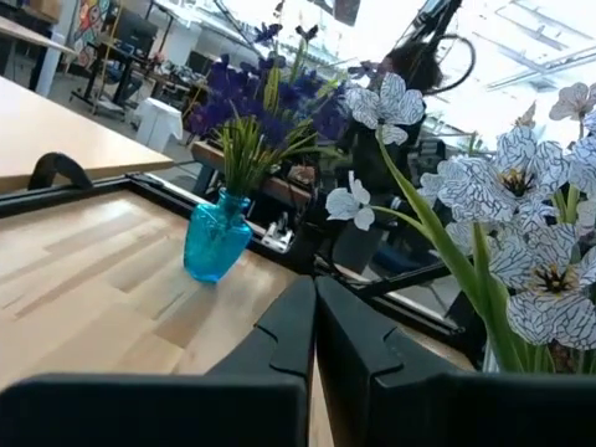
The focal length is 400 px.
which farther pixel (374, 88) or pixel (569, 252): pixel (374, 88)
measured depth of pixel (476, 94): 460.5 cm
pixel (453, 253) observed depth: 18.3 cm
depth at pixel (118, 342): 36.9 cm
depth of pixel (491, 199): 13.8 cm
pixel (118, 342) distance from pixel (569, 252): 36.4 cm
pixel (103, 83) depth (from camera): 513.0 cm
